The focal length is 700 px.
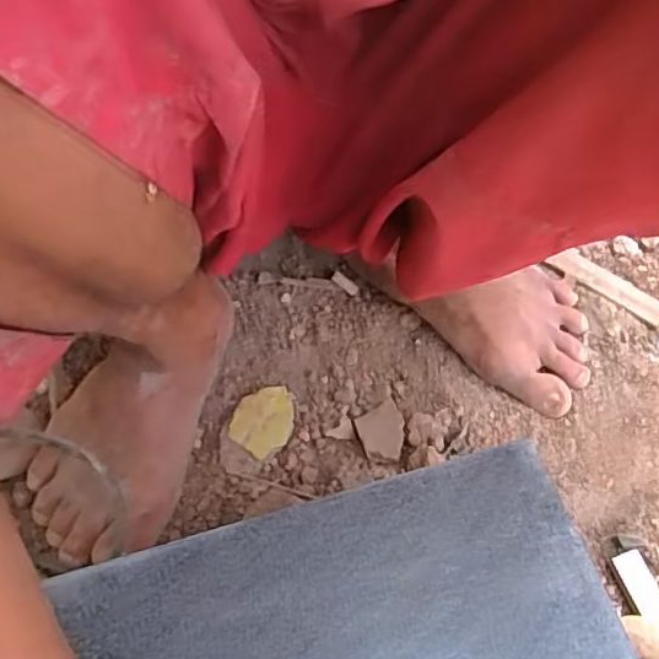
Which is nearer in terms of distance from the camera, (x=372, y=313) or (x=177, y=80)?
(x=177, y=80)

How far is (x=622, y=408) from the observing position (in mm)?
488

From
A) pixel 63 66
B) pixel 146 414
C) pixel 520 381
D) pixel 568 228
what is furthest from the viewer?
pixel 520 381

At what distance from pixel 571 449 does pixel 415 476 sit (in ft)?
0.552

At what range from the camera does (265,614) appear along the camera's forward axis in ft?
1.049

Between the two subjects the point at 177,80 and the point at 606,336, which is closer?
the point at 177,80

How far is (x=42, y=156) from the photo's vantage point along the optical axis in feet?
0.629

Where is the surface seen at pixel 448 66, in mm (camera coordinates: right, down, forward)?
(45, -93, 269)

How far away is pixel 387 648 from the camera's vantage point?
11.91 inches

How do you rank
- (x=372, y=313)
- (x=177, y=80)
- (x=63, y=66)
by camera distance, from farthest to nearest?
(x=372, y=313)
(x=177, y=80)
(x=63, y=66)

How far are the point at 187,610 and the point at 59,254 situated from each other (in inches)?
7.05

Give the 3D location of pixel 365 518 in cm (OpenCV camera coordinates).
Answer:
(1.8, 9.7, 34.7)

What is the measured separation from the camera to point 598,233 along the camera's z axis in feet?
0.881

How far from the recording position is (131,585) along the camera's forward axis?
33.5 cm

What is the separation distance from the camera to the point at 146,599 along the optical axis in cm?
33.0

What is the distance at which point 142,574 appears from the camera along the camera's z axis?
1.109 ft

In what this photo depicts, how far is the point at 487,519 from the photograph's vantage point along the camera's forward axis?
339 mm

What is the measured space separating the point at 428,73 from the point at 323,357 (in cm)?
27.5

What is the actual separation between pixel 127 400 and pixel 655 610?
349 millimetres

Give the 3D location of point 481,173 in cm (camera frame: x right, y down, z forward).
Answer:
(5.3, -5.2, 24.7)

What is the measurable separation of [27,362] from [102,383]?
7.50 inches

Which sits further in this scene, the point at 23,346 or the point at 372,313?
the point at 372,313

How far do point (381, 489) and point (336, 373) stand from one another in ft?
0.548
